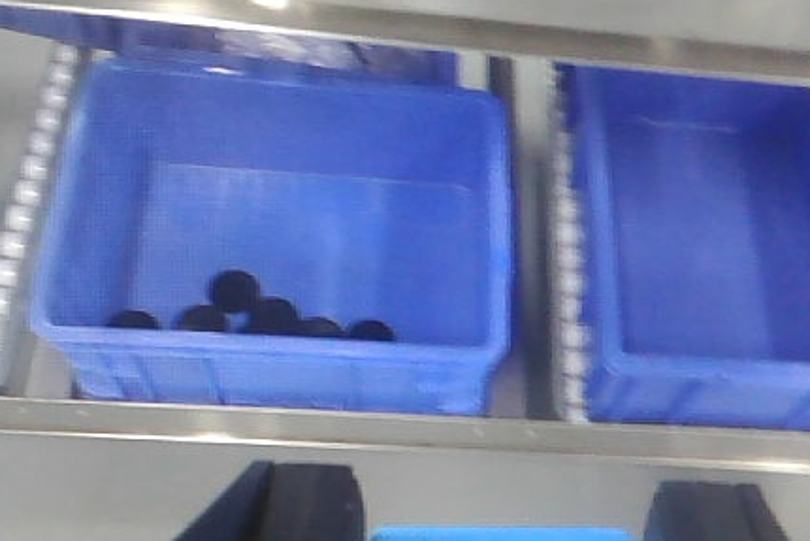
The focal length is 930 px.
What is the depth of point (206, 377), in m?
0.854
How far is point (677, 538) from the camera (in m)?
0.103
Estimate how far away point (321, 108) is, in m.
1.007
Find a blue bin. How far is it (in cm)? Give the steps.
Position in the image: (353, 191)
Edge pixels: (47, 225), (512, 245)
Size in the image = sqrt((512 - 47)^2 + (245 - 225)^2) = 465 px
Physical size ≈ 49.5 cm
Distance from the camera = focal length * physical size / size in the image = 930 * 49.5 / 465 = 99.0 cm
